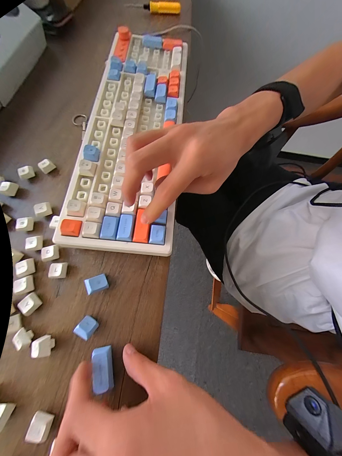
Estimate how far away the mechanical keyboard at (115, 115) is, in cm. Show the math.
Endpoints: (127, 27), (105, 251)
True span ≈ 35.2 cm
Apparent span = √((127 - 105)² + (251 - 27)²) = 225 px
Focal length ≈ 170 px
Depth = focal length × true span / apparent span = 170 × 35.2 / 225 = 26.6 cm
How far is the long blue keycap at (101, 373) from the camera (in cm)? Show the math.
Endpoints: (100, 347), (103, 393)
True span ≈ 4.8 cm
Apparent span = √((103 - 100)² + (393 - 347)²) = 46 px
Depth = focal length × true span / apparent span = 170 × 4.8 / 46 = 17.7 cm
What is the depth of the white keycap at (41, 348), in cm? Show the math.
Endpoints: (30, 346), (54, 346)
True span ≈ 2.5 cm
Apparent span = 54 - 30 = 24 px
Depth = focal length × true span / apparent span = 170 × 2.5 / 24 = 17.7 cm
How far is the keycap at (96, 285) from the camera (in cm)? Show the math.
Endpoints: (85, 288), (107, 280)
True span ≈ 2.8 cm
Apparent span = √((107 - 85)² + (288 - 280)²) = 23 px
Depth = focal length × true span / apparent span = 170 × 2.8 / 23 = 20.7 cm
